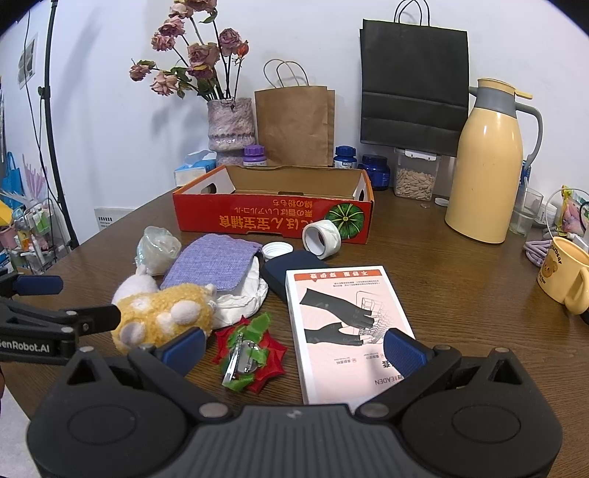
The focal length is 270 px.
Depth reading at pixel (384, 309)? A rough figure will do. 22cm
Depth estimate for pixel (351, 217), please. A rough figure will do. 39cm
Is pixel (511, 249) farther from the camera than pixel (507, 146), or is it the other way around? pixel (511, 249)
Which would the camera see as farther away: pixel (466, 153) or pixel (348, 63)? pixel (348, 63)
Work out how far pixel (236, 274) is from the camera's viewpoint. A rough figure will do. 29cm
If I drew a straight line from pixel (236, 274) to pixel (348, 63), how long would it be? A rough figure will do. 65cm
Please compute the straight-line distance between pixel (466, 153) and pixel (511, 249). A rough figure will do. 21cm
